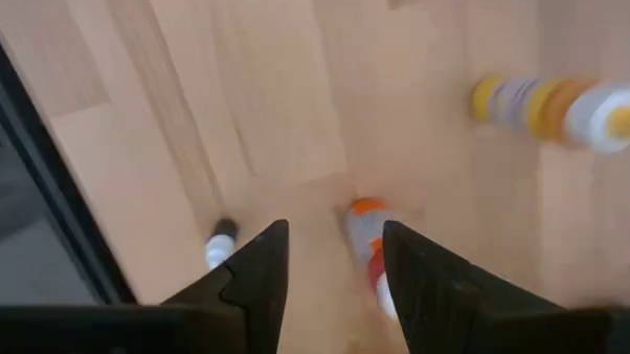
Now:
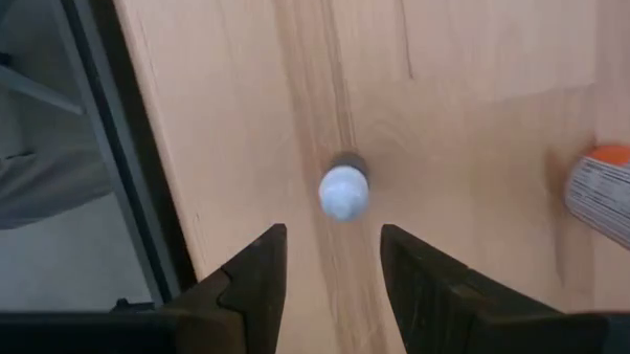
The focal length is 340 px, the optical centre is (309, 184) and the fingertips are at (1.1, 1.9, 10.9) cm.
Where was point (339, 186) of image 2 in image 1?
[216, 250]
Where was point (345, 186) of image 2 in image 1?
[219, 249]
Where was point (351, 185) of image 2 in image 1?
[222, 248]
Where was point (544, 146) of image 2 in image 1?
[332, 204]
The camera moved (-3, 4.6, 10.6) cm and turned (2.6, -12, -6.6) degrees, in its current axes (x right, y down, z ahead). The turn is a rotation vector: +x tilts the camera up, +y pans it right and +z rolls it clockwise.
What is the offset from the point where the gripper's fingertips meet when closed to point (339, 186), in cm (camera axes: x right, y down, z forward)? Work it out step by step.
Match in image 1: (216, 250)
Lens distortion: small
Without the rotation = (216, 250) rotated by (-2.6, 12, 6.6) degrees = (281, 257)
Shift in y = 257 - 186 = 71 px
Pixels from centre = 257 - 184 = 73 px
Depth = (focal length × move down - pixels from centre × move ahead) / shift = (340 × 4.6 - 73 × 10.6) / 71 = (1564 - 773.8) / 71 = 790.2 / 71 = 11.1 cm
Right of the camera = (x - centre x) × depth / focal length = (339 - 309) × 11.1 / 340 = 1.0 cm
Down from the camera = (y - centre y) × depth / focal length = (186 - 184) × 11.1 / 340 = 0.1 cm
From the fingertips = (right, down, depth) - fingertips = (1.0, 0.1, 11.1) - (1.1, 1.9, 10.9) = (-0.1, -1.8, 0.2) cm
Between the fingers? maybe
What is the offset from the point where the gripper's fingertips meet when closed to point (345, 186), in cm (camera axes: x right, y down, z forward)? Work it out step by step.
Match in image 1: (219, 249)
Lens distortion: small
Without the rotation = (219, 249) rotated by (-2.6, 12, 6.6) degrees = (284, 256)
Shift in y = 256 - 186 = 70 px
Pixels from centre = 256 - 184 = 72 px
Depth = (focal length × move down - pixels from centre × move ahead) / shift = (340 × 4.6 - 72 × 10.6) / 70 = (1564 - 763.2) / 70 = 800.8 / 70 = 11.4 cm
Right of the camera = (x - centre x) × depth / focal length = (345 - 309) × 11.4 / 340 = 1.2 cm
Down from the camera = (y - centre y) × depth / focal length = (186 - 184) × 11.4 / 340 = 0.1 cm
From the fingertips = (right, down, depth) - fingertips = (1.2, 0.1, 11.4) - (1.1, 1.9, 10.9) = (0.1, -1.8, 0.5) cm
Between the fingers? maybe
